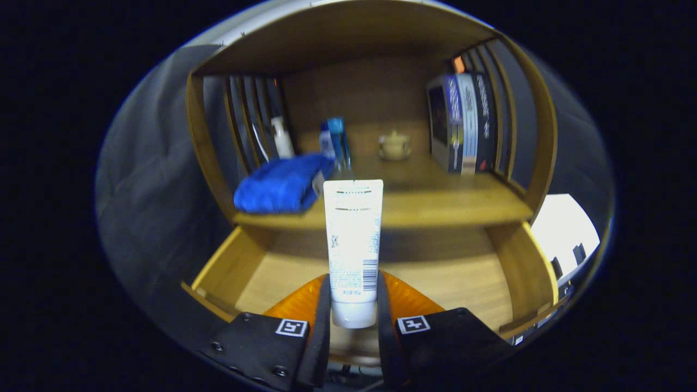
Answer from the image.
A string stretched from the countertop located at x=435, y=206 to the drawer located at x=229, y=267 would measure 407 millimetres.
The folded blue cloth and the white bottle located at x=282, y=137 differ in depth, and the closer of them is the folded blue cloth.
Between the blue-capped bottle located at x=336, y=142 and the white tube, the nearer to the camera turns out to be the white tube.
To grasp the white tube, the gripper must open about 34 millimetres.
